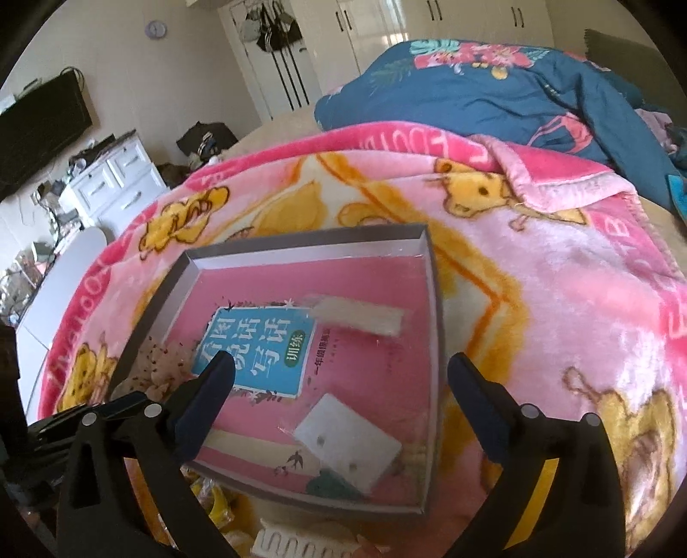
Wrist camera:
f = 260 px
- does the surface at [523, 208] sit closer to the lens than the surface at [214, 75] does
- Yes.
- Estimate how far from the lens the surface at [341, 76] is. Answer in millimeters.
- About 1853mm.
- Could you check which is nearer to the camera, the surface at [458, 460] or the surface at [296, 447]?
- The surface at [458, 460].
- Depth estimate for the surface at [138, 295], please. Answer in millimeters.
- About 333mm.
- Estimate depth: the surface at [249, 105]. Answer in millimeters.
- About 2508mm.
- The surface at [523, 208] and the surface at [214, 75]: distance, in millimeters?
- About 3021mm.
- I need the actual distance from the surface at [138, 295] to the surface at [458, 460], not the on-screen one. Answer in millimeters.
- About 461mm.
